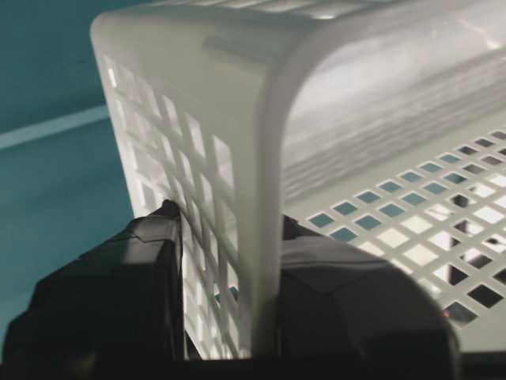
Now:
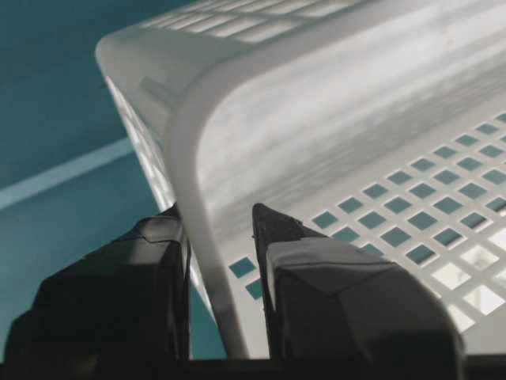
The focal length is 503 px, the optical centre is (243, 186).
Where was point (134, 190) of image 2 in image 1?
[81, 157]
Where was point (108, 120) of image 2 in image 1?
[62, 95]
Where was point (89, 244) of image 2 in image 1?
[38, 200]
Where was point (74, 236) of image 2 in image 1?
[26, 191]
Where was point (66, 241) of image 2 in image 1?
[18, 195]
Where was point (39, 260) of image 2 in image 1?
out of view
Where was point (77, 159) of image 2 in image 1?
[33, 125]
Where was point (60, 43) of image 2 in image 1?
[26, 26]
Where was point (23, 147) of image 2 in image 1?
out of view
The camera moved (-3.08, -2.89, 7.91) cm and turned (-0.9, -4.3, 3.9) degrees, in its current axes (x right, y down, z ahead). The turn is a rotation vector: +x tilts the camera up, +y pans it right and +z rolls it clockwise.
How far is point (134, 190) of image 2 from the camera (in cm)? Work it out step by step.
Match in image 1: (81, 157)
Lens distortion: small
Corrected for the turn = (81, 157) rotated by (0.9, 4.3, -3.9) degrees = (120, 159)
Shift in y = 159 - 190 = -31 px
Pixels from centre = 159 - 186 = -27 px
Depth = (focal length × move down - pixels from centre × move ahead) / shift = (503 × (-2.89) - (-27) × 7.91) / (-31) = (-1453.67 - (-213.57)) / (-31) = -1240.1 / (-31) = 40.0 cm
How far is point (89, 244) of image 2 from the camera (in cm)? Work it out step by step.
Match in image 1: (38, 200)
Lens distortion: small
Corrected for the turn = (38, 200) rotated by (0.9, 4.3, -3.9) degrees = (82, 204)
Shift in y = 204 - 244 = -40 px
Pixels from centre = 204 - 186 = 18 px
Depth = (focal length × move down - pixels from centre × move ahead) / shift = (503 × (-2.89) - 18 × 7.91) / (-40) = (-1453.67 - 142.38) / (-40) = -1596.05 / (-40) = 39.9 cm
